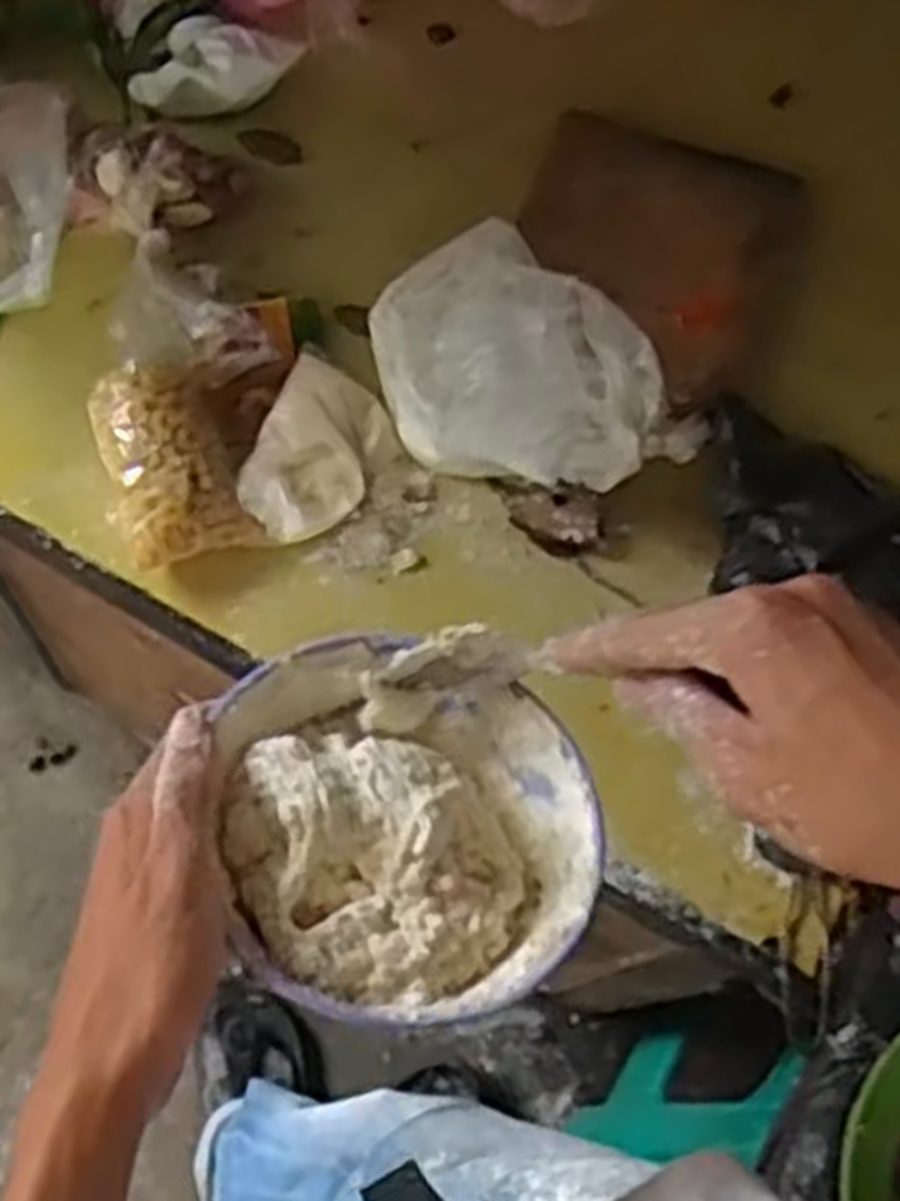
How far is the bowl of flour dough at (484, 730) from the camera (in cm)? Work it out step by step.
Edges: (224, 762), (587, 762)
Physical size ≈ 13.2 cm
Size in pixels = 587 − 224 = 363 px
Focal length ≈ 1350 px
Depth = focal length × physical size ÷ size in pixels = 1350 × 13.2 ÷ 363 = 49.1 cm
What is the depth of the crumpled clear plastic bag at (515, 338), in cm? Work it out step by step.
Edges: (373, 354), (658, 356)
Physical size ≈ 16.9 cm
Size in pixels = √((658 − 373)² + (356 − 354)²) = 285 px
Depth = focal length × physical size ÷ size in pixels = 1350 × 16.9 ÷ 285 = 80.1 cm
